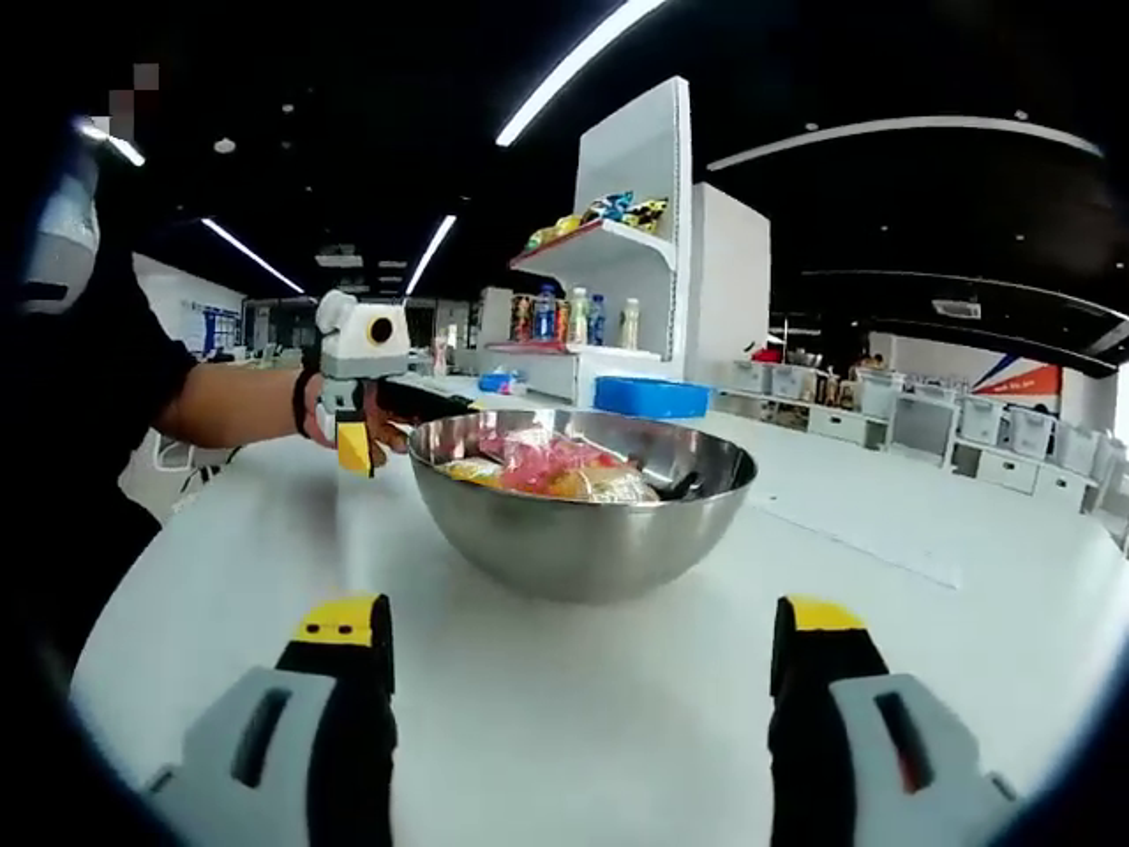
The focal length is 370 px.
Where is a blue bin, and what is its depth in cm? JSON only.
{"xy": [628, 396], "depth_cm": 89.8}
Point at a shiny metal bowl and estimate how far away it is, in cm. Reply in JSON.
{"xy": [574, 551], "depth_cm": 13.0}
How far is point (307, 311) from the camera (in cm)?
480.7
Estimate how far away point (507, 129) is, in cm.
205.7
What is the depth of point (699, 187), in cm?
257.3
